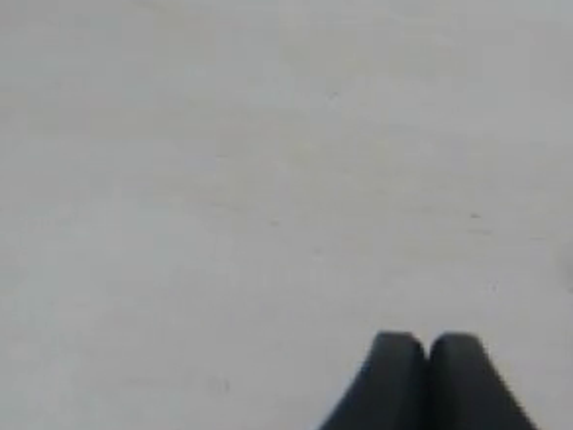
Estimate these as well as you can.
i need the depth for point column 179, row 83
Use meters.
About 0.414 meters from the camera.

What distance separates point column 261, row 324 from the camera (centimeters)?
Somewhere near 38.6 centimeters.

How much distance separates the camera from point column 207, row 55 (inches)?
About 16.4 inches from the camera.

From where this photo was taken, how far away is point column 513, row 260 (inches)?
15.4 inches from the camera.

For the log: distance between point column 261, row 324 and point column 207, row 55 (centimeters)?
11.8 centimeters or so.

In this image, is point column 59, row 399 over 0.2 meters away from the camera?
yes

